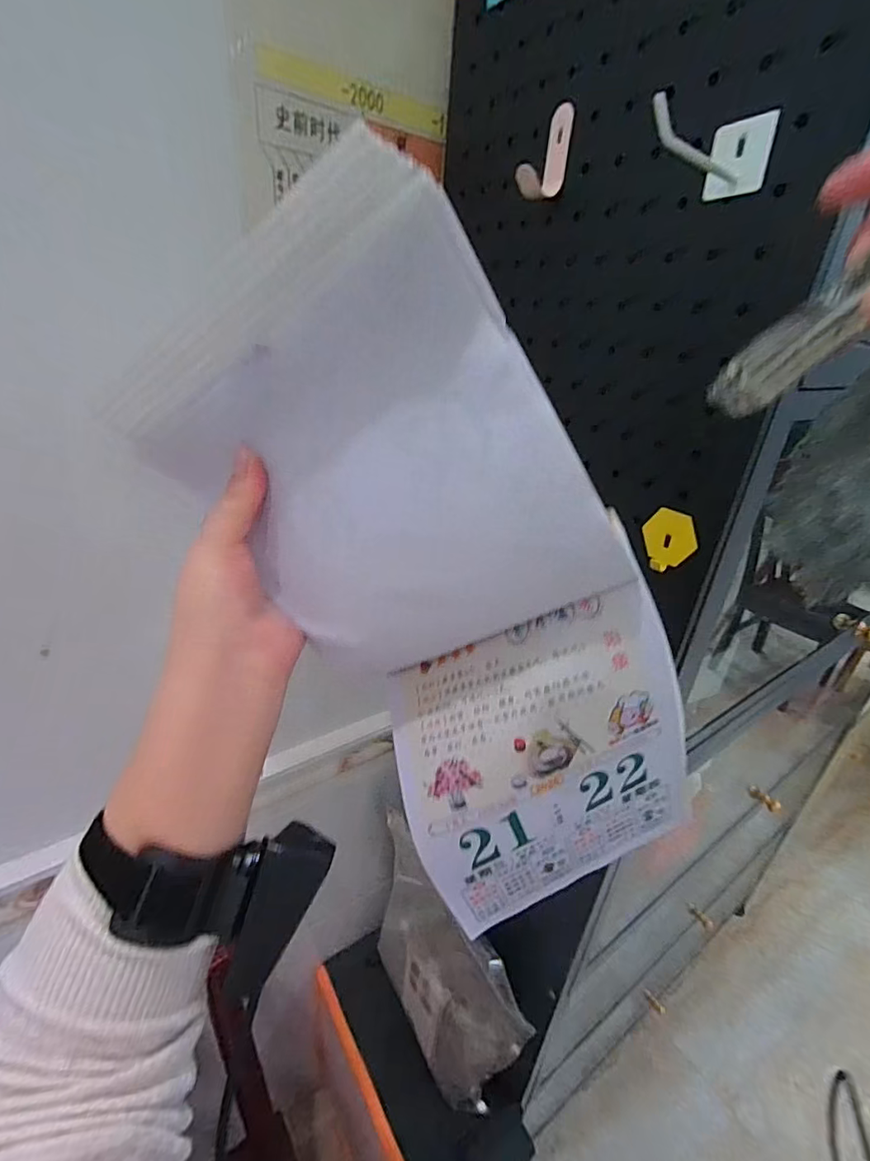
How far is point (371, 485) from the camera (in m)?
0.24
